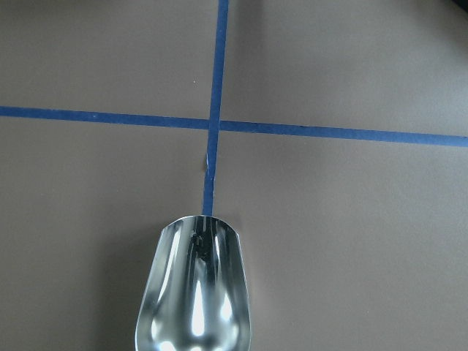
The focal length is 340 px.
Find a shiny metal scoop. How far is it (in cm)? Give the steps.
Position in the image: (194, 310)
Edges: (147, 283), (245, 283)
Size in the image = 245 - 147 = 98 px
True size ~ 8.8 cm
Depth = focal length * true size / size in the image = 340 * 8.8 / 98 = 30.5 cm
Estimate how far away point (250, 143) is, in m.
0.33
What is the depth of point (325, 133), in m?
0.33
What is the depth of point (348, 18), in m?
0.34
